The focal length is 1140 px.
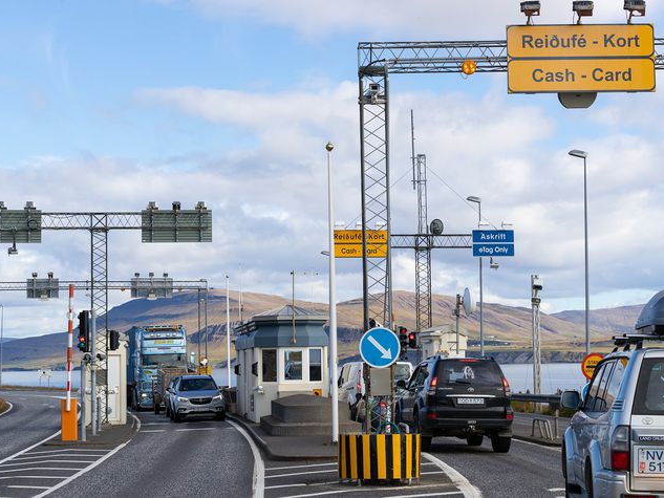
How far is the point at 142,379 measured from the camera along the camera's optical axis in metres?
58.5

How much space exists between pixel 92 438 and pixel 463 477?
15737 mm

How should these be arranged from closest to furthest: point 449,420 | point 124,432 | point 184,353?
point 449,420, point 124,432, point 184,353

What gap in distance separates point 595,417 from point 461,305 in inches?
1913

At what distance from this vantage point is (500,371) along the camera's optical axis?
74.7 ft

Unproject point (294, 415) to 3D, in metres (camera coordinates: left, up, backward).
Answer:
(0.98, -4.34, -29.59)

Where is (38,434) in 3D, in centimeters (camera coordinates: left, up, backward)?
(908, -574, -3525)

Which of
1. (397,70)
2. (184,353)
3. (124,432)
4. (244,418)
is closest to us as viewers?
(397,70)

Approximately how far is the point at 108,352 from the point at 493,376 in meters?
19.8

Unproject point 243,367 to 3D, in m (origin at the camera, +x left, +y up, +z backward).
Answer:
(3.20, -4.31, -41.35)

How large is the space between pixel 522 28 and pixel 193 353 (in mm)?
48775

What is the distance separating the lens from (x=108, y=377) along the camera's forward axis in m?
39.1

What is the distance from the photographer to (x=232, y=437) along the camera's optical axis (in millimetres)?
30967

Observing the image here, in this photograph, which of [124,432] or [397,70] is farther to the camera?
[124,432]

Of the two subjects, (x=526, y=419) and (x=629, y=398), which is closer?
(x=629, y=398)

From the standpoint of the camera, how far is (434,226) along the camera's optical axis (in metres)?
65.8

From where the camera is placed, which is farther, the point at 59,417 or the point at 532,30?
the point at 59,417

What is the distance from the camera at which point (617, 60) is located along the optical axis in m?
24.5

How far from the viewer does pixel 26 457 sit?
2471 cm

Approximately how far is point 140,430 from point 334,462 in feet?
53.9

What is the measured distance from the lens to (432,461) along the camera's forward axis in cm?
2050

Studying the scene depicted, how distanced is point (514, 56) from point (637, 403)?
16.5 metres

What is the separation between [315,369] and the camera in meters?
37.0
